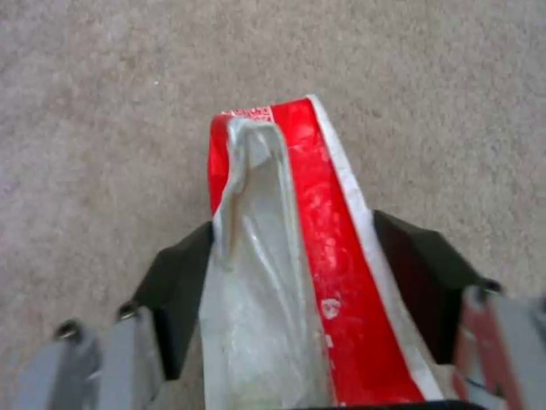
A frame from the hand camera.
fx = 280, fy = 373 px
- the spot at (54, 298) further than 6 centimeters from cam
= Yes.
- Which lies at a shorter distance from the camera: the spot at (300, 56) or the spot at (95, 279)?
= spot at (95, 279)
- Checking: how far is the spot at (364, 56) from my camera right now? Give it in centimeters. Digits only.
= 19
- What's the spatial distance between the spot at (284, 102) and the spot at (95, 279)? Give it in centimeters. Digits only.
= 12
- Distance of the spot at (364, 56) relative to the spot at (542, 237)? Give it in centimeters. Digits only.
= 13
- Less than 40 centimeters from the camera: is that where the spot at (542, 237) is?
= Yes.
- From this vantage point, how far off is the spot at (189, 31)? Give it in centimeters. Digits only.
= 18
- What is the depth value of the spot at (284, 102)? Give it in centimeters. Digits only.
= 17
